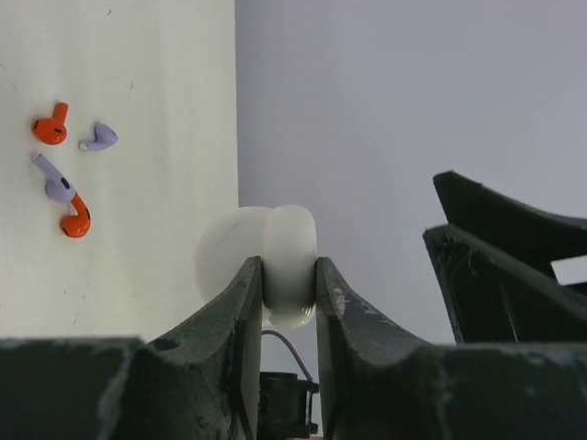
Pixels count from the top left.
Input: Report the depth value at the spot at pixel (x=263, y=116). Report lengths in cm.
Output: 74.2 cm
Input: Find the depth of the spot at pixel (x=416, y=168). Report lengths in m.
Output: 0.730 m
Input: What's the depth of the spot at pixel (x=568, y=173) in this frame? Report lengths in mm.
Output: 700 mm
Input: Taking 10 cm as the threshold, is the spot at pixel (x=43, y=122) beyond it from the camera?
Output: Yes
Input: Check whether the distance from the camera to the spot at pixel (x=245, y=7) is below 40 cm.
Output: No
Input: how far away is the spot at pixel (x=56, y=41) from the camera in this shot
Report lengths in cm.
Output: 23.4 cm
